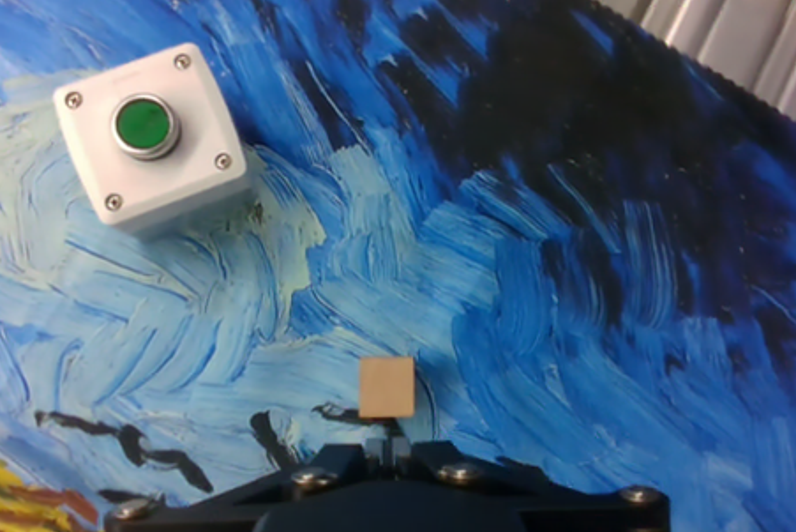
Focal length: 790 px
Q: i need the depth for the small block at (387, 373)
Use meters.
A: 0.410
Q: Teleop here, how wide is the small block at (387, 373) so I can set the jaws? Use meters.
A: 0.027
